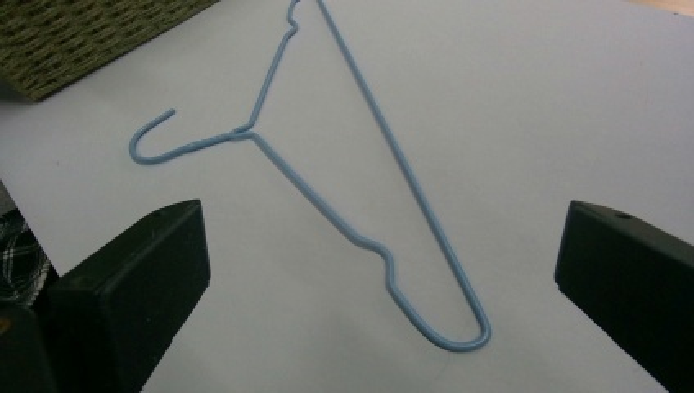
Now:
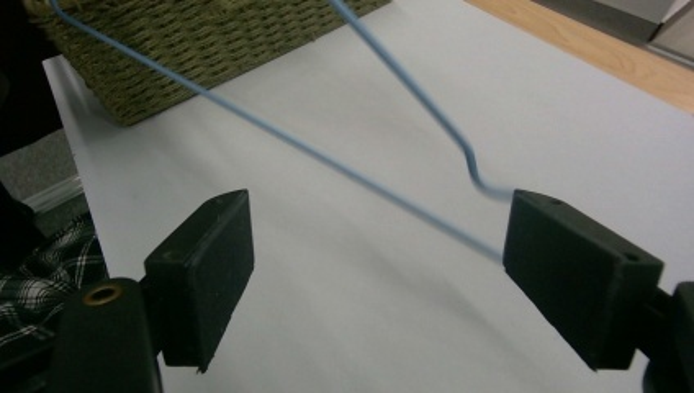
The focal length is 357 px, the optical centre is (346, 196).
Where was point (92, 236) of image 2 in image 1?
[19, 231]
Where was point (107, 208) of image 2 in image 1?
[26, 180]
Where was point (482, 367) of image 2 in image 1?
[454, 232]
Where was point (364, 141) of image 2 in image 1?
[299, 68]
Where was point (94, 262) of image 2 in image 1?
[24, 253]
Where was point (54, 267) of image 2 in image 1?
out of view
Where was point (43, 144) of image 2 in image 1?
out of view
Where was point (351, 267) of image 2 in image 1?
[306, 177]
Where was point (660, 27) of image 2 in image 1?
out of view
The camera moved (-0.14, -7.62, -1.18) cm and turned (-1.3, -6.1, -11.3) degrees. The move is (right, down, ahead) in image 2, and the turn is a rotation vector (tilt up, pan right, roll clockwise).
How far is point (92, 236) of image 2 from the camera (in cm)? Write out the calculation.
Match in image 1: (19, 231)
Lens distortion: small
With the camera's turn undone = (19, 231) rotated by (1.3, 6.1, 11.3) degrees = (83, 165)
Parallax in y = 165 − 236 = -71 px
Pixels from centre = 165 − 196 = -31 px
Depth = (focal length × move down − pixels from centre × move ahead) ÷ parallax = (357 × (-7.62) − (-31) × (-1.18)) ÷ (-71) = (-2720.34 − 36.58) ÷ (-71) = -2756.92 ÷ (-71) = 38.8 cm
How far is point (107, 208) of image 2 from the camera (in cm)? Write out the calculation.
Match in image 1: (26, 180)
Lens distortion: small
With the camera's turn undone = (26, 180) rotated by (1.3, 6.1, 11.3) degrees = (97, 120)
Parallax in y = 120 − 208 = -88 px
Pixels from centre = 120 − 196 = -76 px
Depth = (focal length × move down − pixels from centre × move ahead) ÷ parallax = (357 × (-7.62) − (-76) × (-1.18)) ÷ (-88) = (-2720.34 − 89.68) ÷ (-88) = -2810.02 ÷ (-88) = 31.9 cm
